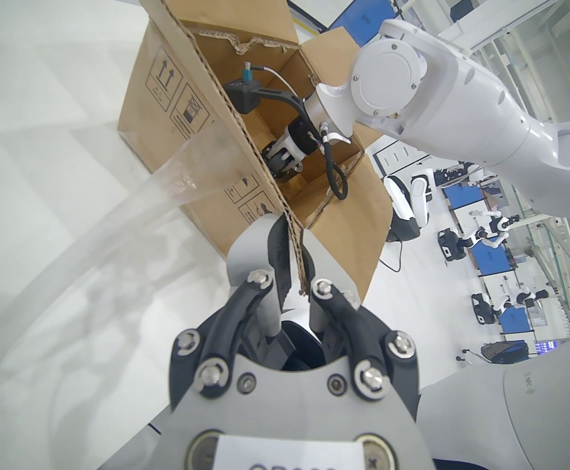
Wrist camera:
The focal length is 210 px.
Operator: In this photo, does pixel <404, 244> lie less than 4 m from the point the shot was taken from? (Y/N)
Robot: Y
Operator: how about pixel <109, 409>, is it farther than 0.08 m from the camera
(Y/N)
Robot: Y
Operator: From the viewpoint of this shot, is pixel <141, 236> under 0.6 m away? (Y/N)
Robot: Y
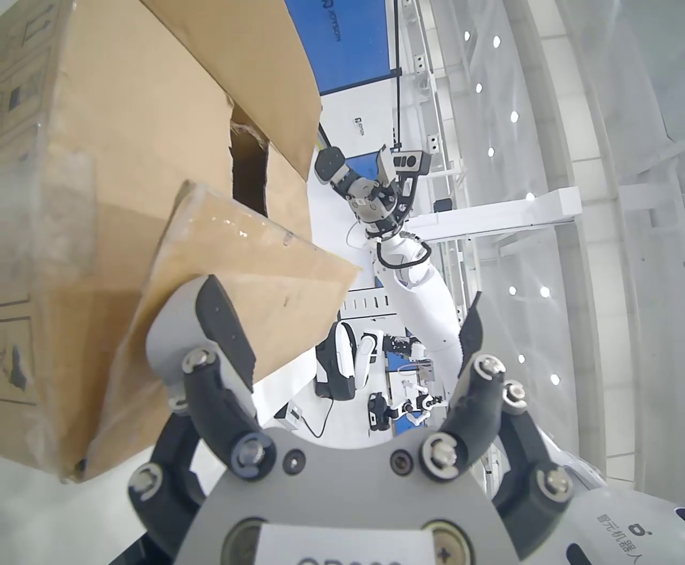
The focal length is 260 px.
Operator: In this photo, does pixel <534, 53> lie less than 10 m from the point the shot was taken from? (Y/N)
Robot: Y
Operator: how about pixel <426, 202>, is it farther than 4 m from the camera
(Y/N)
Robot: Y
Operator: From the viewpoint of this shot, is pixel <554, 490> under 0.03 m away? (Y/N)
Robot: N
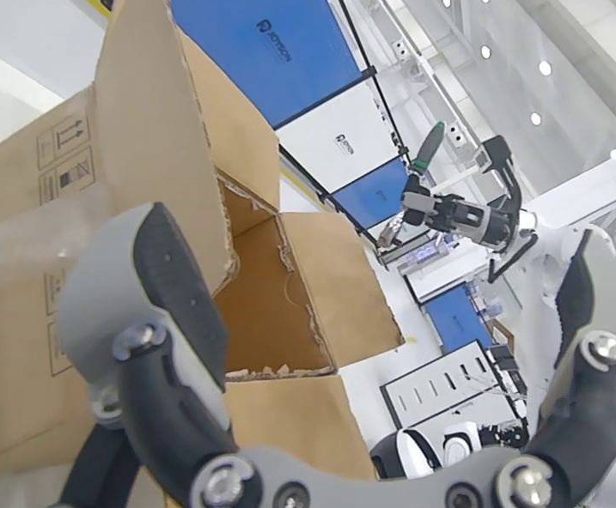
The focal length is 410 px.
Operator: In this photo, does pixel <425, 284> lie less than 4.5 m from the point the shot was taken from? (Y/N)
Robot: N
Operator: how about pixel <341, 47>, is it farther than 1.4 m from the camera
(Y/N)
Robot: Y
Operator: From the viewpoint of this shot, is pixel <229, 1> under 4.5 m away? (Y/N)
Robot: Y
